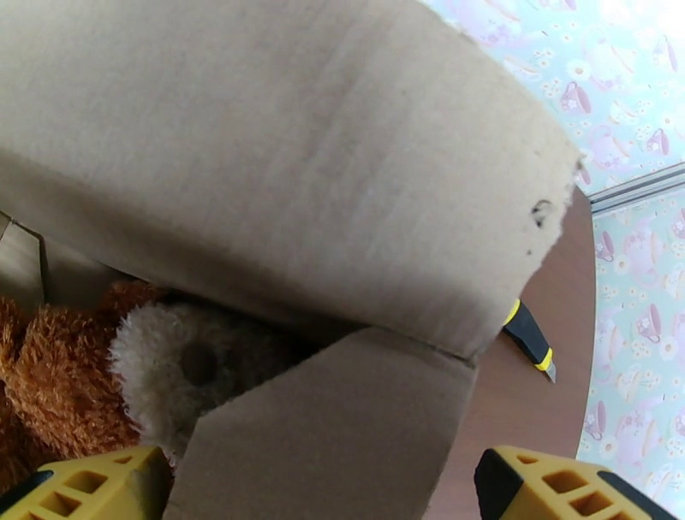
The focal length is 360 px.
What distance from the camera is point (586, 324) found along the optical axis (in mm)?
439

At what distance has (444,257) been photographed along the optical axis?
0.252ft

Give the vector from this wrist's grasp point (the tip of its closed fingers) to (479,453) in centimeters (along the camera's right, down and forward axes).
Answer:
(14.7, 11.7, 21.6)

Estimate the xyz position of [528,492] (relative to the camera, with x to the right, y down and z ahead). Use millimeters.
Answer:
(46, 48, 63)

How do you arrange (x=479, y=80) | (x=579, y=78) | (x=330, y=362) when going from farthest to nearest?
(x=579, y=78) > (x=330, y=362) > (x=479, y=80)

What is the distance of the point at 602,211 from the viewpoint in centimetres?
54.3

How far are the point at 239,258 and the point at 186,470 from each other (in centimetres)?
4.9

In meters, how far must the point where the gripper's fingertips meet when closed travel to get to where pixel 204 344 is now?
0.069

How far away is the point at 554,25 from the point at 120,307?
1.732 feet

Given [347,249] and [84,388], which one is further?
[84,388]

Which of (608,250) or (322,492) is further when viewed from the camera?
(608,250)

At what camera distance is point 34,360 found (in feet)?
0.360

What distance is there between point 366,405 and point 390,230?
4.0 cm

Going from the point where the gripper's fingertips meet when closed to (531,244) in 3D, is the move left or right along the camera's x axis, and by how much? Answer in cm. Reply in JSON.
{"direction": "right", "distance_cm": 4.8}

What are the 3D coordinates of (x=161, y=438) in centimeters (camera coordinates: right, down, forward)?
(-6.5, 5.8, 11.8)

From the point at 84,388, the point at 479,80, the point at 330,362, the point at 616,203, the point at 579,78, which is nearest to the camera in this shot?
the point at 479,80

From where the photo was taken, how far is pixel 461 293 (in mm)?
82

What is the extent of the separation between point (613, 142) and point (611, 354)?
0.363 meters

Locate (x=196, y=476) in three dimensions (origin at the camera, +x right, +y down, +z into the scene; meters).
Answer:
(-0.030, 0.042, 0.068)

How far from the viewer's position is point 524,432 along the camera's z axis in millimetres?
340

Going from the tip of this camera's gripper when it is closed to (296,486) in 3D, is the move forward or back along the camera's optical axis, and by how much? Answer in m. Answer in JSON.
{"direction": "back", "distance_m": 0.018}

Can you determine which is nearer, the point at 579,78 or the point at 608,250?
the point at 579,78

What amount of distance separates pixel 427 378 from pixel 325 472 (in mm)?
34

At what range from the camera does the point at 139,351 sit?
0.125 m

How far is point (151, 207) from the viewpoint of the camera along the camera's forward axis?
6.3 centimetres

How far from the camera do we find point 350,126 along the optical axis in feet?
0.203
